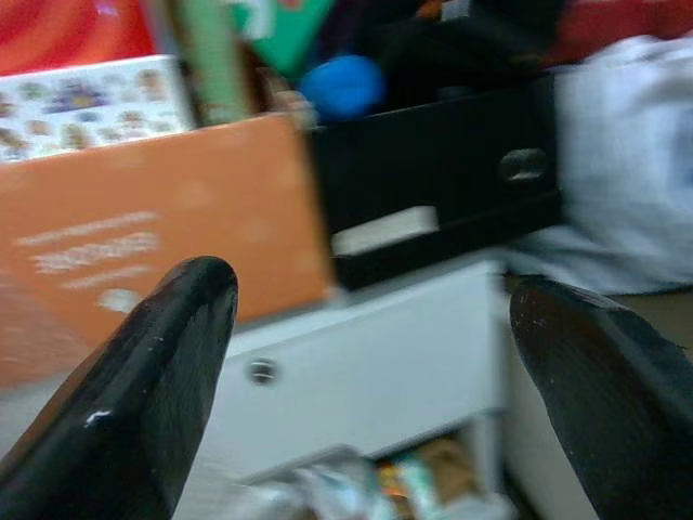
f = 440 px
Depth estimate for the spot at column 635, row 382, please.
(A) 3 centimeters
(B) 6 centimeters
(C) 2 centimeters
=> B
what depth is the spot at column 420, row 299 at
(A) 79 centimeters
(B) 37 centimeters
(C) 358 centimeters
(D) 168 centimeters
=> B
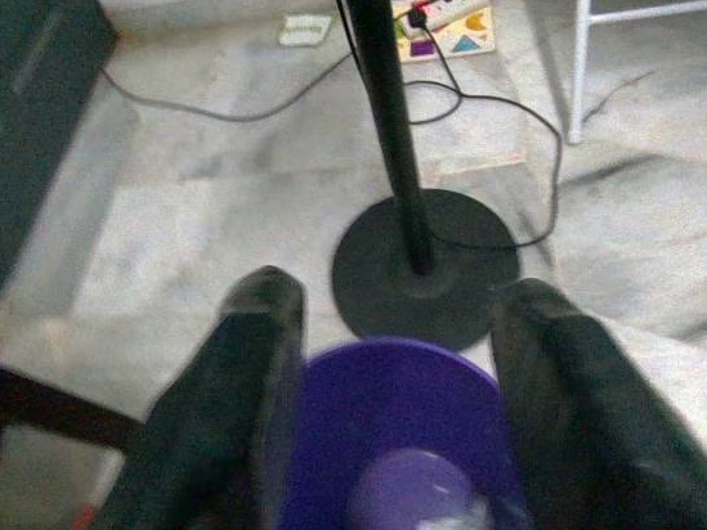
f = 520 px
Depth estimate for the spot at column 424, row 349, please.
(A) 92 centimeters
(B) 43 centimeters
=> B
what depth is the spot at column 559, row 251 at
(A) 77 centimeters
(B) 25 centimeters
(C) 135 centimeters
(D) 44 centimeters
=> A
